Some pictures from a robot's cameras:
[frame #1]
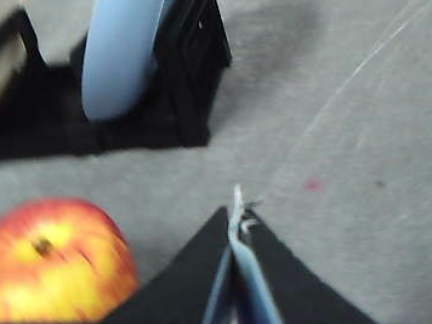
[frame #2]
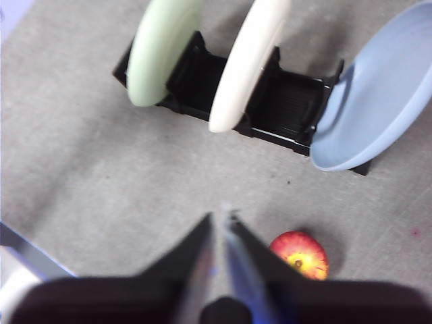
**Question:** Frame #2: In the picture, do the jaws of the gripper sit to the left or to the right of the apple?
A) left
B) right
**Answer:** A

